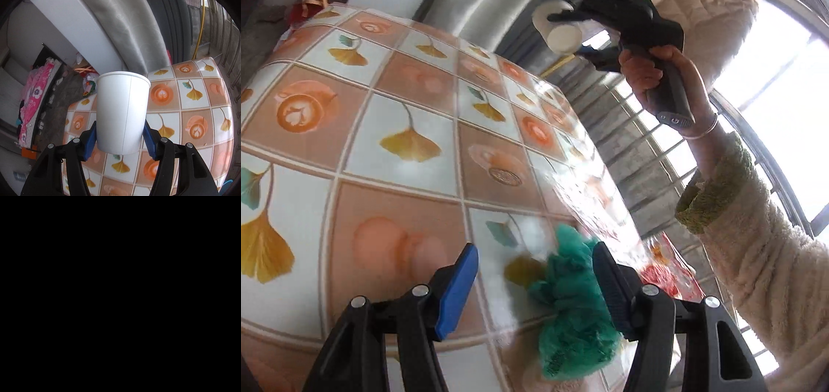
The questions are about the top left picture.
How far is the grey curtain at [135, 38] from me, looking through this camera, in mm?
I'd say 430 mm.
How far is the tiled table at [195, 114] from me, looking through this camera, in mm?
I'd say 170 mm.
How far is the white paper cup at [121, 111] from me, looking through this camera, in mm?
I'd say 87 mm.
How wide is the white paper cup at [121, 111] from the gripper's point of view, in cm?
About 5.5 cm, judging by the image.
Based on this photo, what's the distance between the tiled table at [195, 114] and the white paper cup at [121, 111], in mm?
That's roughly 204 mm.
